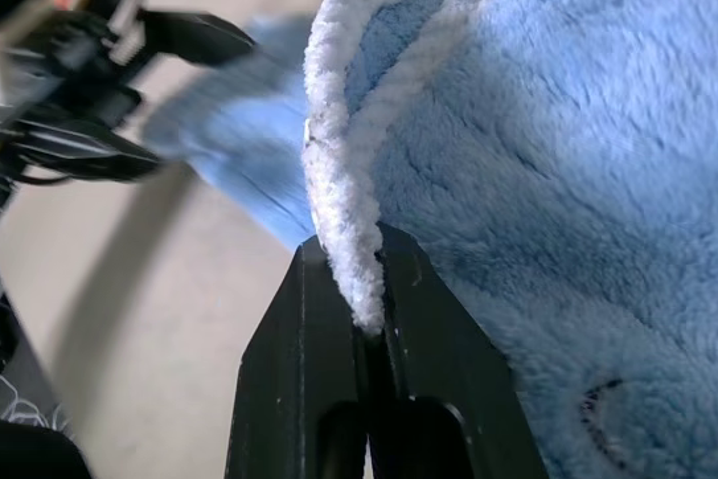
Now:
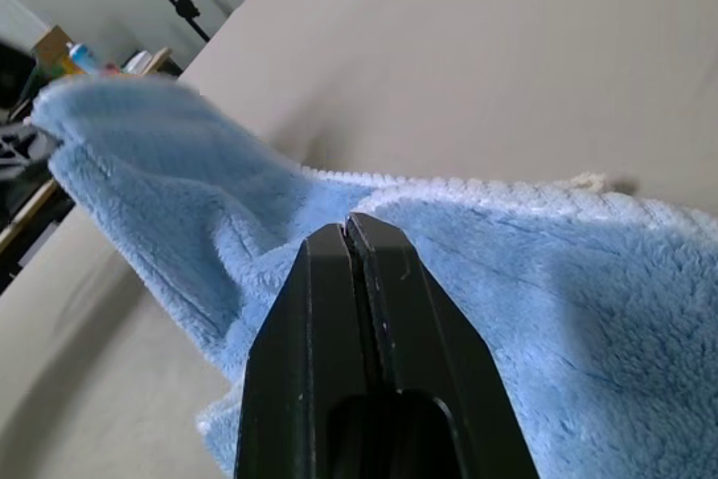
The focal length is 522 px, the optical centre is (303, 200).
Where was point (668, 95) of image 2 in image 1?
out of view
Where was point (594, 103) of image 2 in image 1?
out of view
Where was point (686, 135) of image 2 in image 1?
out of view
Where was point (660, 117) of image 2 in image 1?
out of view
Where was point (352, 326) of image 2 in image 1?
on the gripper
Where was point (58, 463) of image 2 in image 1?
[115, 358]
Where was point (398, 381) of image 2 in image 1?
on the gripper
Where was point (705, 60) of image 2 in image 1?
out of view
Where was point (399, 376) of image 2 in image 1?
on the gripper
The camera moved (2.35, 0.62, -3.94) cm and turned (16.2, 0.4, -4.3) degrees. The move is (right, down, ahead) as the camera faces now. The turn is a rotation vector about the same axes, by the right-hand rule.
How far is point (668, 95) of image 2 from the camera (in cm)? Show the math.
Match in image 1: out of view, so can't triangulate
Estimated depth ≈ 16.8 cm
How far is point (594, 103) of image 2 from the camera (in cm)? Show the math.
Match in image 1: out of view, so can't triangulate
Estimated depth ≈ 18.6 cm
